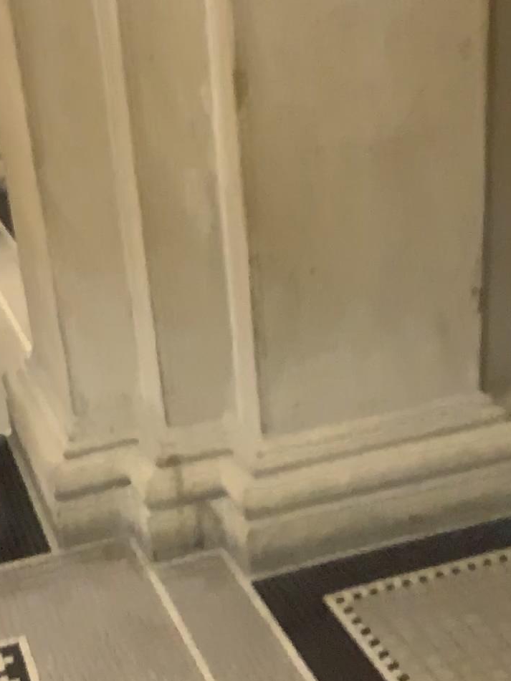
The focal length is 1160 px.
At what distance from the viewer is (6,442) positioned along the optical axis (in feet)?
10.7

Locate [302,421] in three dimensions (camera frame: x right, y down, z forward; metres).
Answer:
(0.10, 0.18, 2.60)

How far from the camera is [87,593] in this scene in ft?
8.31

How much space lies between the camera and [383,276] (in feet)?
8.32

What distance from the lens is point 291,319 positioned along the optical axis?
2.50 m

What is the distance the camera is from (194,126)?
2.40 m

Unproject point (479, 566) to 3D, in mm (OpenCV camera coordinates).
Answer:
(488, 494, 2539)

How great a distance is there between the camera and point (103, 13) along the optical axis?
2.36 metres

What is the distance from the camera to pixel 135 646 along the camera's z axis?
2342 mm

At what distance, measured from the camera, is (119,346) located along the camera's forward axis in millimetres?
2637

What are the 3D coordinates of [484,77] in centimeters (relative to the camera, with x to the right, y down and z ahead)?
(47, -54, 249)

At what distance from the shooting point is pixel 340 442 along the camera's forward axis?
102 inches
